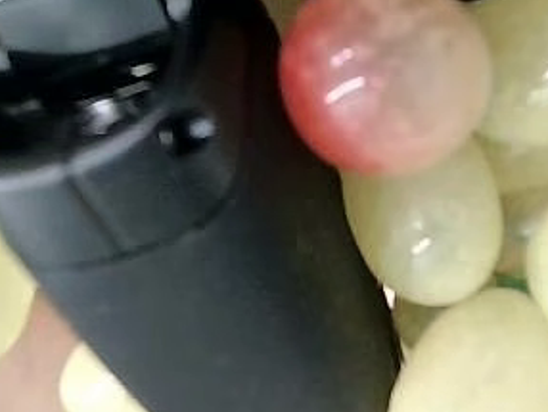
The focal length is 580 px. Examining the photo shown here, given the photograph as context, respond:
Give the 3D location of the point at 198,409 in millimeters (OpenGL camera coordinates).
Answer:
(-9, -25, -76)

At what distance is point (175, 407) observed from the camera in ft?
0.247

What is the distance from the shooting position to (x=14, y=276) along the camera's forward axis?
100 mm

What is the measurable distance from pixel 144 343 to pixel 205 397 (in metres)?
0.012

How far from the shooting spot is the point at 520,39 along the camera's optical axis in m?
0.063

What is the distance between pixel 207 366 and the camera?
7.1 cm

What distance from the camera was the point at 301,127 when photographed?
0.061 metres

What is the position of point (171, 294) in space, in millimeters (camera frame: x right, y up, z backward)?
(-11, -9, -64)

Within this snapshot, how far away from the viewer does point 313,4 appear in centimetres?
5.9

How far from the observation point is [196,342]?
6.9 cm

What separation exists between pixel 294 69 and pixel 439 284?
0.035 meters

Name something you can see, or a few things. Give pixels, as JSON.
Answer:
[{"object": "reddish grape", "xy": [384, 69]}]

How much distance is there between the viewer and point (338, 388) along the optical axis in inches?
3.06

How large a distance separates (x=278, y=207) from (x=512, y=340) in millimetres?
37
